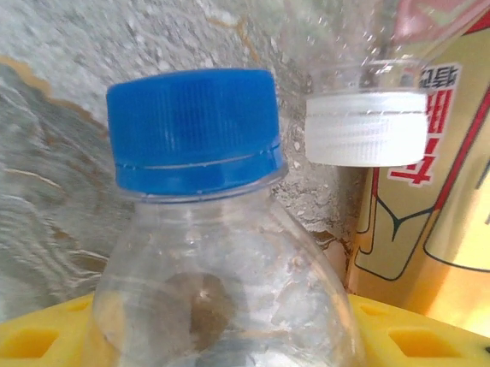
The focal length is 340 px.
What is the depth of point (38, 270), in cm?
9.4
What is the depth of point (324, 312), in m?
0.07
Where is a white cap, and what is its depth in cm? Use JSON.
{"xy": [362, 128], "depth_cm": 8.4}
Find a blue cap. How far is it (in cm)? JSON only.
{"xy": [194, 133], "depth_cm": 5.8}
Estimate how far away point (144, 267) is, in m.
0.07
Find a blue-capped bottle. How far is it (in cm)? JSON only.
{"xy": [219, 297], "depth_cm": 6.1}
